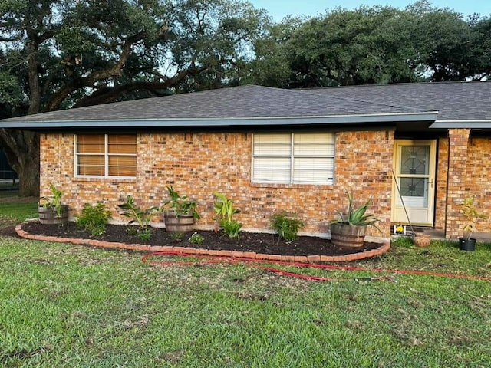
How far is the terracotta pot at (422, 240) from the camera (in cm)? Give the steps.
Edges: (412, 240), (430, 240)
Real size ≈ 33.2 cm
Size in the image = 430 − 412 = 18 px
Focal length ≈ 360 px
Distance from the camera = focal length × real size ÷ size in the image = 360 × 33.2 ÷ 18 = 664.0 cm
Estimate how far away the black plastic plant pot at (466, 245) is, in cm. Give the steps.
Edges: (458, 244), (475, 244)
Real size ≈ 30.4 cm
Size in the image = 475 − 458 = 17 px
Distance from the camera = focal length × real size ÷ size in the image = 360 × 30.4 ÷ 17 = 643.8 cm
